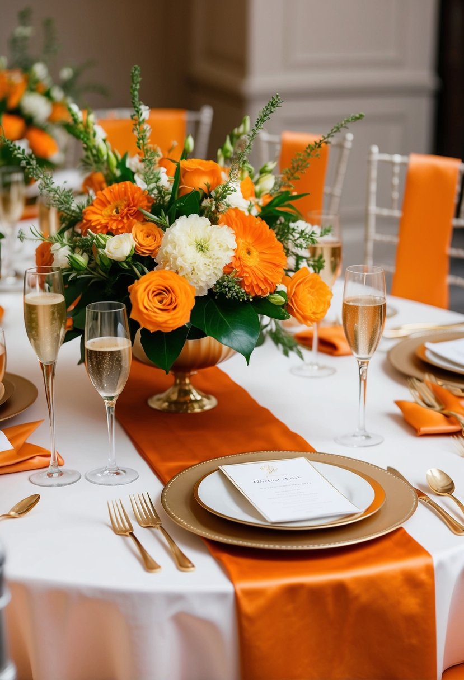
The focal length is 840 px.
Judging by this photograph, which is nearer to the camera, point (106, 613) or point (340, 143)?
point (106, 613)

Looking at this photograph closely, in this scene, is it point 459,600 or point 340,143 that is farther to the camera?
point 340,143

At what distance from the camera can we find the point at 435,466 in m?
1.22

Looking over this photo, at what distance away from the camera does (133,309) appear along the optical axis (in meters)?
1.15

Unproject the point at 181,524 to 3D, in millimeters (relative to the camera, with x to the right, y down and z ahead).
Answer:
(-60, 219, 994)

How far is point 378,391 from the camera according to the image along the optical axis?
58.9 inches

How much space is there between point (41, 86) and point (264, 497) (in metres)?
2.47

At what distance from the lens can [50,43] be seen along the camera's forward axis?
12.6 ft

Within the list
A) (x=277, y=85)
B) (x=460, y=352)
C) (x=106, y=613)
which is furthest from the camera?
(x=277, y=85)

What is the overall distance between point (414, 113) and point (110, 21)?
1998mm

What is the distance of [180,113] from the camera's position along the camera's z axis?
3.42m

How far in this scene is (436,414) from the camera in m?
1.34

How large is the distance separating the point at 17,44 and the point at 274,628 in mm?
3423

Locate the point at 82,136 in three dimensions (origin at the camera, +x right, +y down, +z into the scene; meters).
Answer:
(-0.28, -0.38, 1.56)

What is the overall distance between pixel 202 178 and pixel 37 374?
52cm

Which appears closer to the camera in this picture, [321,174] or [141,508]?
[141,508]

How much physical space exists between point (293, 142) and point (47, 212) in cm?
98

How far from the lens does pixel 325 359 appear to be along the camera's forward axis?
1.67 metres

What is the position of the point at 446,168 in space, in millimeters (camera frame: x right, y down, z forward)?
(610, -490, 2393)

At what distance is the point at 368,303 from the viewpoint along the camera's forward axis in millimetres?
1242

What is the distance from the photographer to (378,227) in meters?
5.22

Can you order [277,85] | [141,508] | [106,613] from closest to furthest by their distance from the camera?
[106,613] < [141,508] < [277,85]

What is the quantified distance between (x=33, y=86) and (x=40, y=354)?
2198mm
